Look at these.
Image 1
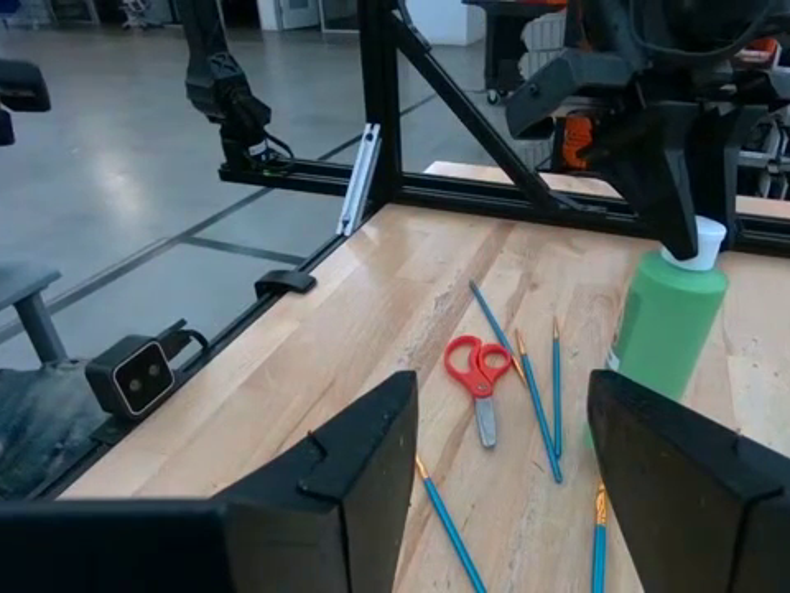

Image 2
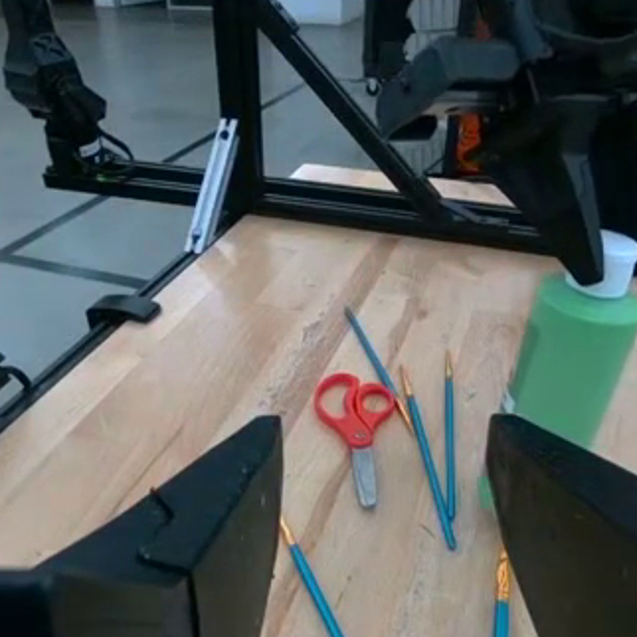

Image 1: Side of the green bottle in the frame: right.
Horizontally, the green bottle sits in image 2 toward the right.
